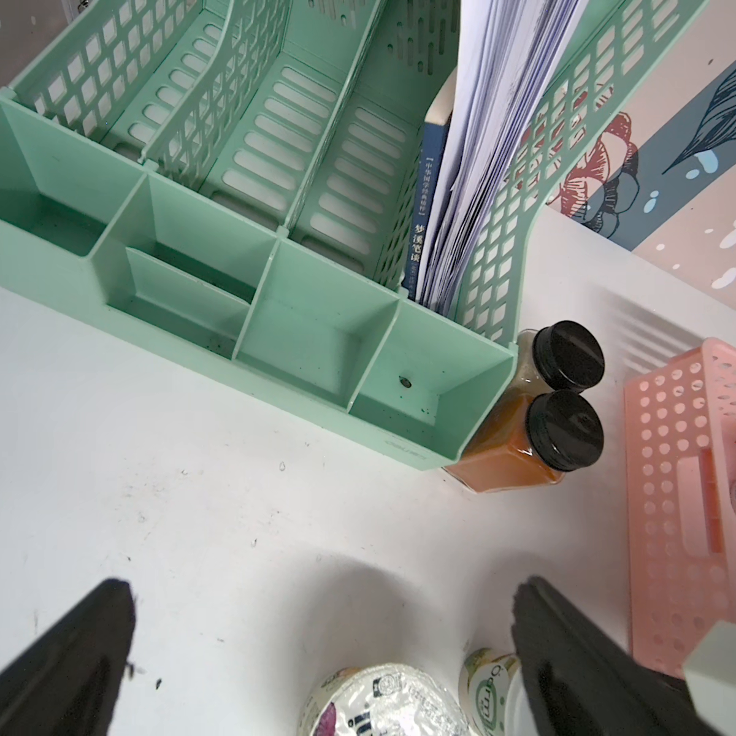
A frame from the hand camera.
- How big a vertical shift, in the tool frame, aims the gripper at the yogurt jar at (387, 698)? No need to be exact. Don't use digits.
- down by six inches
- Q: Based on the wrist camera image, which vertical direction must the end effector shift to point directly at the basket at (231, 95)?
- up
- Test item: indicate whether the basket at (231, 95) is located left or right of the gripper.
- left
